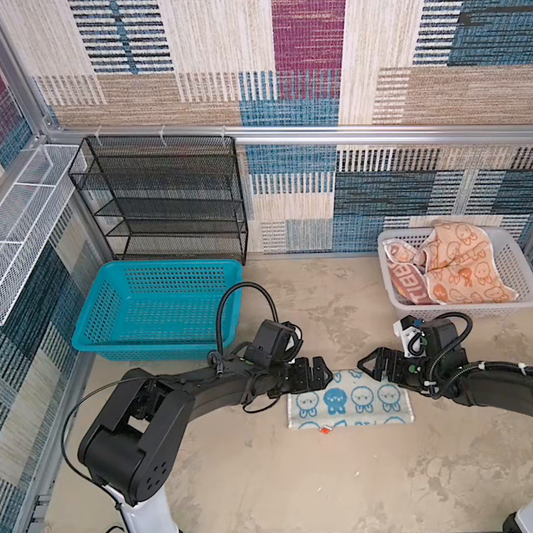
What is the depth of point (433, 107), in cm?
94.1
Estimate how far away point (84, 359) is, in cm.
108.1
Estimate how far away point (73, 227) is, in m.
1.088
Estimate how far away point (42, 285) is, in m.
0.953
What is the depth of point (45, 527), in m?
0.802
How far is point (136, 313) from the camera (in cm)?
111.5
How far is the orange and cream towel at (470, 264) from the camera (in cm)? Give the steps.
Opposite edges: (470, 224), (470, 304)
Physical size ≈ 21.1 cm
Size in pixels = 304 - 224 = 80 px
Focal length ≈ 440 px
Distance from the camera = focal length · physical size / size in pixels = 440 · 21.1 / 80 = 116.0 cm
